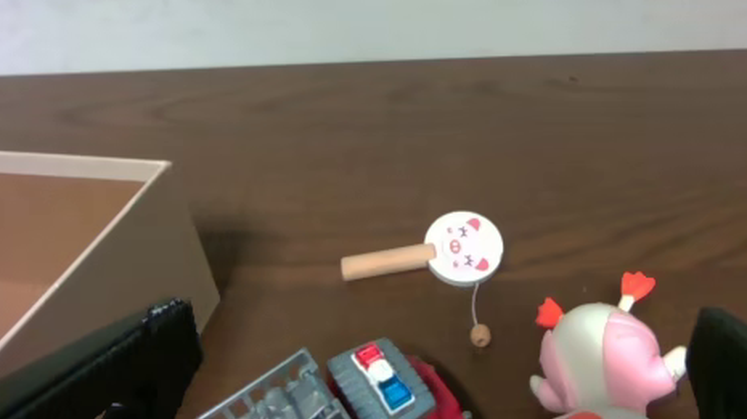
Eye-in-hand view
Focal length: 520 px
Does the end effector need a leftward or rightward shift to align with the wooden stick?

left

